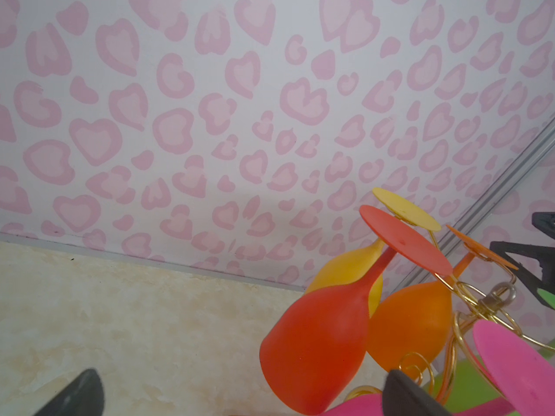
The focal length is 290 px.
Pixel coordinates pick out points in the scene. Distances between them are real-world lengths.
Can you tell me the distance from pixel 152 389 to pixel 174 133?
1.174ft

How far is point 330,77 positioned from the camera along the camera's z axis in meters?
0.529

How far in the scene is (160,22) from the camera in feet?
1.280

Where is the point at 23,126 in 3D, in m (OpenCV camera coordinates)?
(-0.364, -0.110, 0.379)

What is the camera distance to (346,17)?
0.490 m

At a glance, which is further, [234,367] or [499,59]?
[499,59]

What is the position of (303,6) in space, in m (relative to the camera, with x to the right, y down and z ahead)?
(0.035, -0.279, 0.456)

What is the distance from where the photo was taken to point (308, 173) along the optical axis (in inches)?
24.15

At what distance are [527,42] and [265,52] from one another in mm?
529

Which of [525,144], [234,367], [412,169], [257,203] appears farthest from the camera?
[525,144]

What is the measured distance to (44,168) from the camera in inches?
16.36

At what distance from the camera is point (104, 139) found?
0.430 metres

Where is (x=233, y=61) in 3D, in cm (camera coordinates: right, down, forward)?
(-7.0, -20.9, 45.3)

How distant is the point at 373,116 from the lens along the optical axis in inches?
23.73

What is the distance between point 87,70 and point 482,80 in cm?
72.0

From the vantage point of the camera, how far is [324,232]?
28.29 inches

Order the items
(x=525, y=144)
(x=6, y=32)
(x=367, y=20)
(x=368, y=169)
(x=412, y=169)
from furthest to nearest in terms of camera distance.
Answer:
(x=525, y=144), (x=412, y=169), (x=368, y=169), (x=367, y=20), (x=6, y=32)

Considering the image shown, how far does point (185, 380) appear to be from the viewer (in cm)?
40.3

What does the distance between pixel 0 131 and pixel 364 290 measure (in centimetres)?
50.6

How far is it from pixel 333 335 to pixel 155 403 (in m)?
0.273

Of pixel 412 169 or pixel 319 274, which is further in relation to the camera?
pixel 412 169

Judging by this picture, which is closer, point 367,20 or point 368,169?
point 367,20

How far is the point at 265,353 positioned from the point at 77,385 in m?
0.223
